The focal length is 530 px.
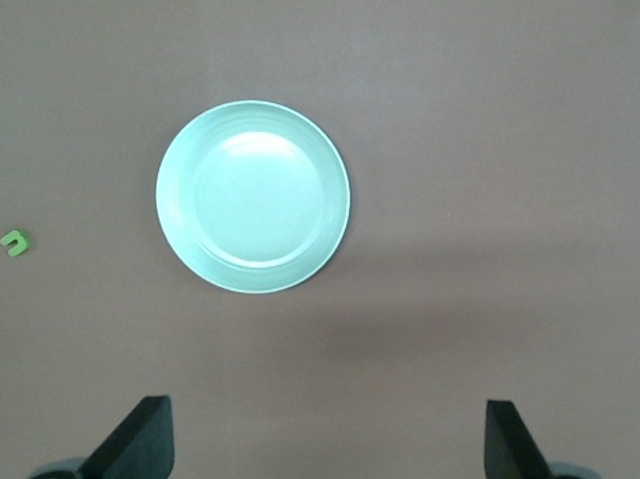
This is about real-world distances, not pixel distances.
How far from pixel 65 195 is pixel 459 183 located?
42.4 cm

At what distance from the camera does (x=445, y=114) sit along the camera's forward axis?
0.54 metres

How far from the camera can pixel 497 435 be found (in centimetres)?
12.9

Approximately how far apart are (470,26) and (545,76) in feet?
0.31

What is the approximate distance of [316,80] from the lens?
21.63 inches

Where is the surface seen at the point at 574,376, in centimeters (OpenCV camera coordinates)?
(28.4, 15.3, 57.3)

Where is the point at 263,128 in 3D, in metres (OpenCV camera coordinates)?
(-0.059, -0.116, 0.557)

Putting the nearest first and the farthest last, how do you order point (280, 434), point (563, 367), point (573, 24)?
point (573, 24), point (563, 367), point (280, 434)

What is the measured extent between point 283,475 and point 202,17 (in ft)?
1.68

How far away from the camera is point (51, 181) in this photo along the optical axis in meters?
0.59

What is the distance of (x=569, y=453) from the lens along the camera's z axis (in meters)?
0.59

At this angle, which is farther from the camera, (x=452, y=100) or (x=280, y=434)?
(x=280, y=434)

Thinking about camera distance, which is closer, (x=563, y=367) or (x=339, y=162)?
(x=339, y=162)

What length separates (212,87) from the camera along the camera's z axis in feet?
1.84

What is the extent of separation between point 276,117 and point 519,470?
0.48m

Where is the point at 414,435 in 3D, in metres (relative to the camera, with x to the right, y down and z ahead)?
(0.107, 0.222, 0.602)

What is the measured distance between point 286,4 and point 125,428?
49.6 cm

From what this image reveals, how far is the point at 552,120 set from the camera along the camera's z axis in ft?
1.75

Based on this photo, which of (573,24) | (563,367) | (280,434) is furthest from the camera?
(280,434)

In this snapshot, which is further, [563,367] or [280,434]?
[280,434]

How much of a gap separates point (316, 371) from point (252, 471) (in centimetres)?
14.3

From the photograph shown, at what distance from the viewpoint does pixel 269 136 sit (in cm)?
56.0

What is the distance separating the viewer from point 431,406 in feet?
1.95
